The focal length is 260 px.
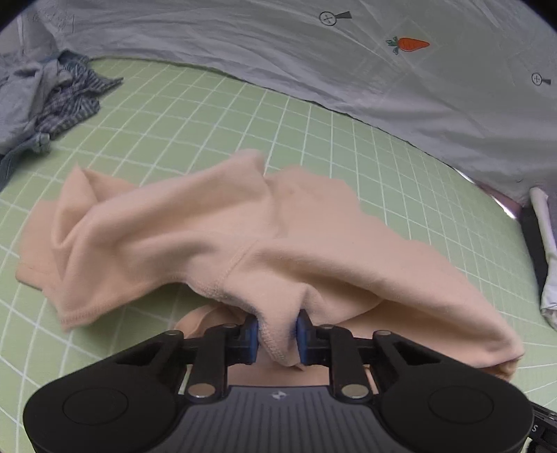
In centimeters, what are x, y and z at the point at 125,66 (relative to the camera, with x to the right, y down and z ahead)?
(-27.8, -34.9, 32.2)

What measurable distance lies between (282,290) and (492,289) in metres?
0.389

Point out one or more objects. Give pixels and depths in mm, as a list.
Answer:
- green grid mat [216,115]: 301 mm
- crumpled peach garment [244,240]: 144 mm

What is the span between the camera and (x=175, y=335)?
90 millimetres

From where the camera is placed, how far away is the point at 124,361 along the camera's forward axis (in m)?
0.072

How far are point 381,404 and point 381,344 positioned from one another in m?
0.034

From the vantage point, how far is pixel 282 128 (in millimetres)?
323

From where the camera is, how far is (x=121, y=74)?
1.009ft

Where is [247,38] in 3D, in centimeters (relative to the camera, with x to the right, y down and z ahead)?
(-5.1, -37.4, 33.0)

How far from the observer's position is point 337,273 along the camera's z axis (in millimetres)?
149

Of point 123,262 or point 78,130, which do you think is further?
point 78,130

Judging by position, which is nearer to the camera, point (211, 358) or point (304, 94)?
point (211, 358)

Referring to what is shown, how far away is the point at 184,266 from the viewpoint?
5.78 inches

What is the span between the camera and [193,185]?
153 mm

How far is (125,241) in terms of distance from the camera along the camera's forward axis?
136 millimetres

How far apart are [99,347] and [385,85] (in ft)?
1.755

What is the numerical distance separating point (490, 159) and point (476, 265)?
0.292 metres

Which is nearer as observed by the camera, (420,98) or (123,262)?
(123,262)
